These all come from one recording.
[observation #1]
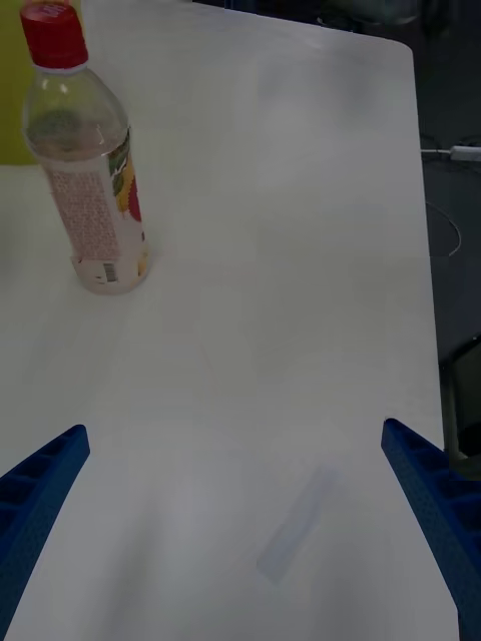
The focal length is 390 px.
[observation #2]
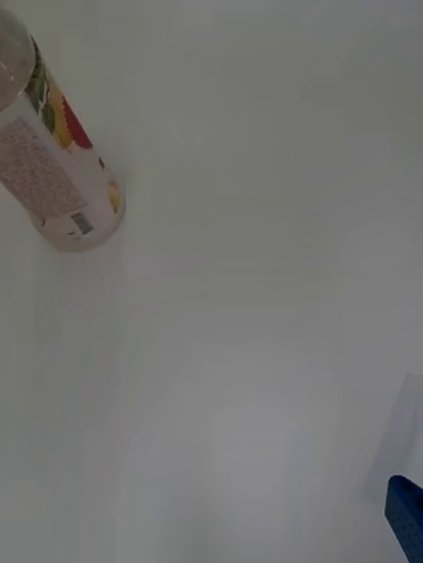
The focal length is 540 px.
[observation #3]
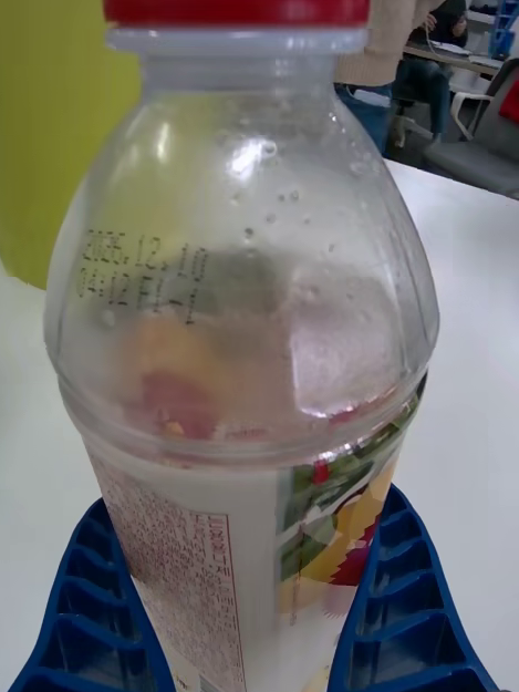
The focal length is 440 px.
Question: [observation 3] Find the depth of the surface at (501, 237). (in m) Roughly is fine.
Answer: 0.54 m

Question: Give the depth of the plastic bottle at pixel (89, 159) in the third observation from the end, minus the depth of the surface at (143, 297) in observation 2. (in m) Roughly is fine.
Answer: -0.13 m

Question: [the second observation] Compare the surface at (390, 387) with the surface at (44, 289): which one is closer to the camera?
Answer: the surface at (390, 387)

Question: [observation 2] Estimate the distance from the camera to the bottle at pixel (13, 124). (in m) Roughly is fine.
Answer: 0.29 m

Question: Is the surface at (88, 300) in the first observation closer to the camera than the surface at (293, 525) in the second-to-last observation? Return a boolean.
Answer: false

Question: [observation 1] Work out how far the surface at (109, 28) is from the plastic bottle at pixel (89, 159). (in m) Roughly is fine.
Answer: 0.58 m

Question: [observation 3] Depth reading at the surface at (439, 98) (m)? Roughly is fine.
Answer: 2.65 m

